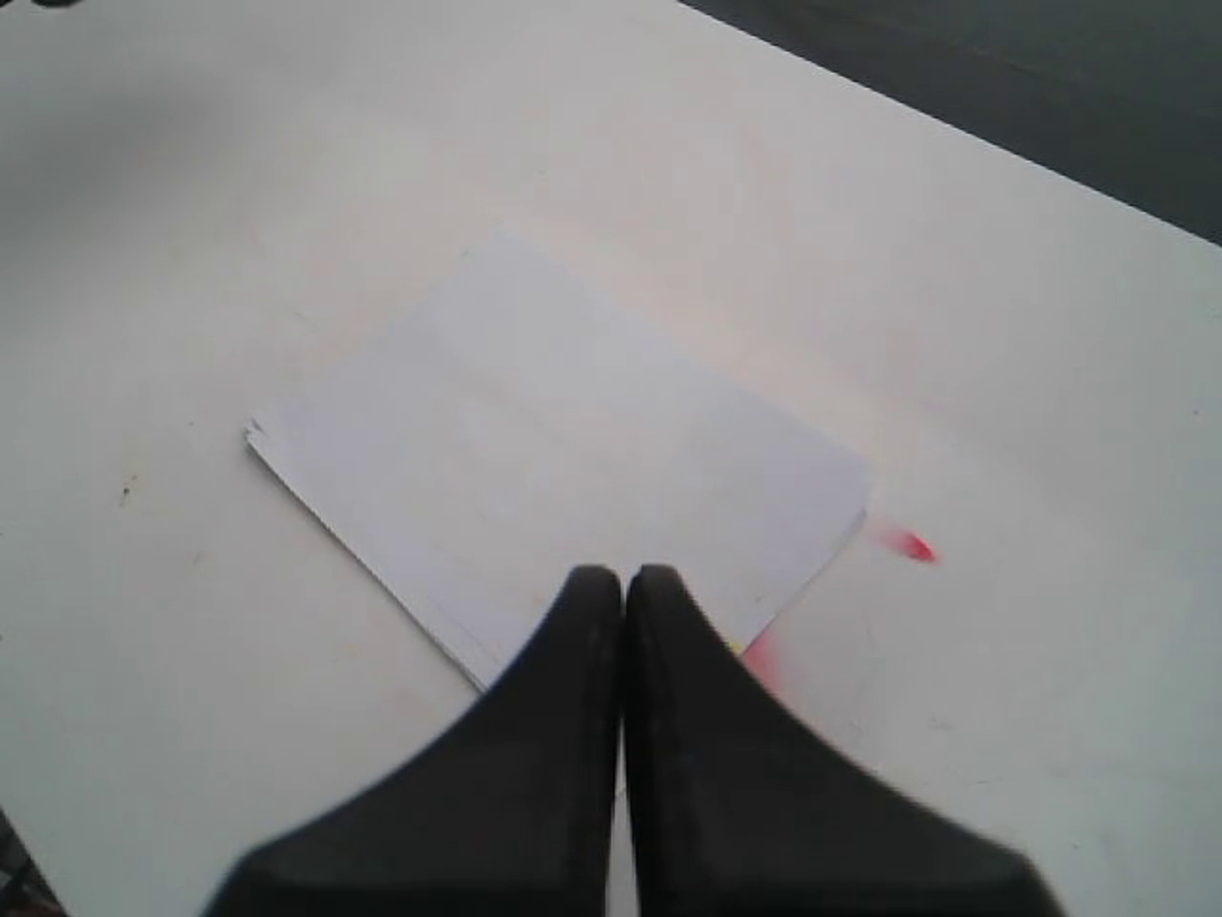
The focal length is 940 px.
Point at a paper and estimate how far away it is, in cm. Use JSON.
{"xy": [510, 438], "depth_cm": 56.6}
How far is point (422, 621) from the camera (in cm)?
50.5
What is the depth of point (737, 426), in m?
0.555
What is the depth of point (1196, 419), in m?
0.531
